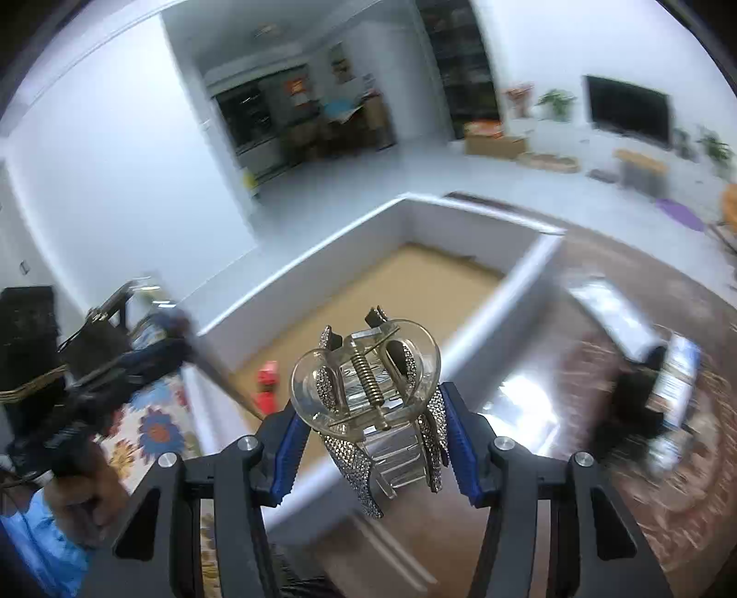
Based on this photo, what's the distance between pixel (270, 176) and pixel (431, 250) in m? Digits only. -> 4.46
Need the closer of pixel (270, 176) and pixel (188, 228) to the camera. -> pixel (188, 228)
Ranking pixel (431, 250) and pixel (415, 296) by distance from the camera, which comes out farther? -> pixel (431, 250)
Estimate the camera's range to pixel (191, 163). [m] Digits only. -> 1.51
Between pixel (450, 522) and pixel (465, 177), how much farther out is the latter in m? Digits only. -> 2.00
